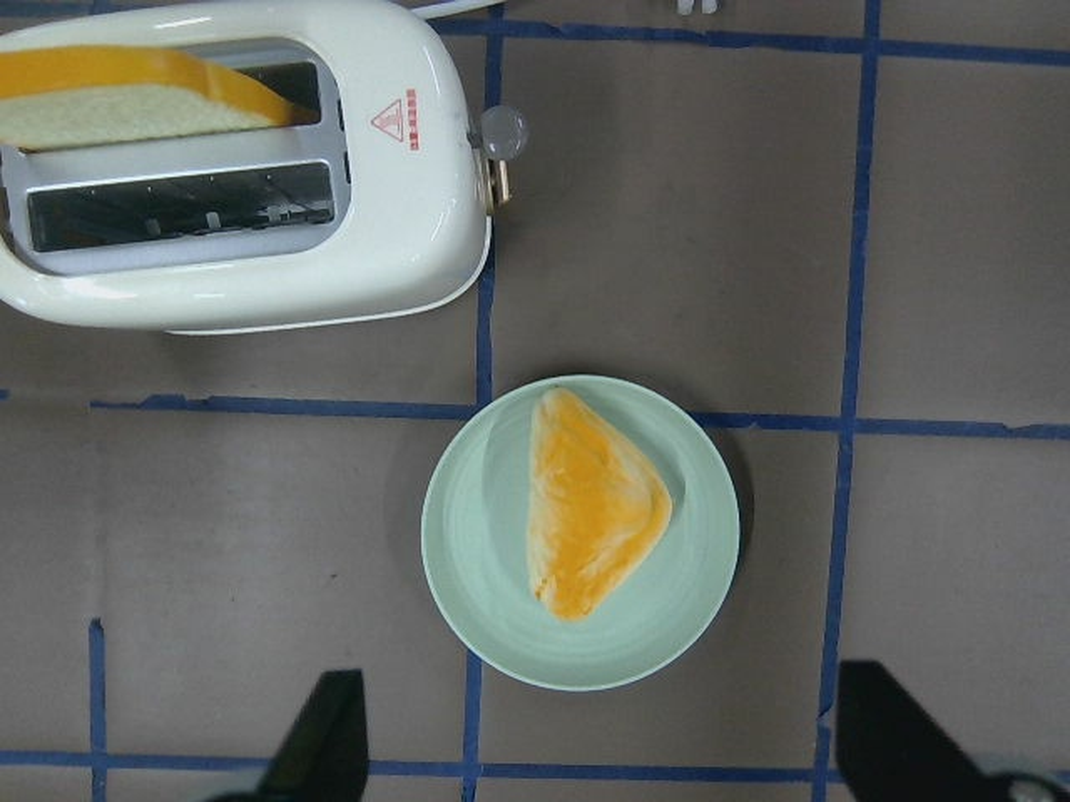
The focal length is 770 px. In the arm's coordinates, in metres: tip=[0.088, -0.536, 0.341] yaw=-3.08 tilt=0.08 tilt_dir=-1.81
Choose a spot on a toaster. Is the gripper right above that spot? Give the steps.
Toaster: pixel (351, 216)
Where the gripper would land: (550, 490)
Gap right in the picture ≈ -0.087 m
Gap up in the picture ≈ 0.137 m
Picture right, in the arm's axes = (cos(yaw), sin(yaw)) = (cos(-3.08), sin(-3.08)) = (-0.998, -0.062)
Picture up, in the arm's axes = (-sin(yaw), cos(yaw)) = (0.062, -0.998)
Move = gap right × picture right + gap up × picture up = -0.087 × (-0.998, -0.062) + 0.137 × (0.062, -0.998) = (0.095, -0.131) m
Target = tip + move = (0.088, -0.536) + (0.095, -0.131) = (0.183, -0.667) m
Distance to move = √(0.095² + (-0.131)²) = 0.162 m
Lined up (within 0.02 m)? 0.162 ≥ 0.02, so no
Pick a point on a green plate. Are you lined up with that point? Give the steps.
Green plate: pixel (671, 600)
Where the gripper would land: (550, 490)
Gap right in the picture ≈ 0.078 m
Gap up in the picture ≈ -0.079 m
Picture right, in the arm's axes = (cos(yaw), sin(yaw)) = (cos(-3.08), sin(-3.08)) = (-0.998, -0.062)
Picture up, in the arm's axes = (-sin(yaw), cos(yaw)) = (0.062, -0.998)
Move = gap right × picture right + gap up × picture up = 0.078 × (-0.998, -0.062) + (-0.079) × (0.062, -0.998) = (-0.083, 0.074) m
Target = tip + move = (0.088, -0.536) + (-0.083, 0.074) = (0.005, -0.462) m
Distance to move = √((-0.083)² + 0.074²) = 0.111 m
Lined up (within 0.02 m)? 0.111 ≥ 0.02, so no
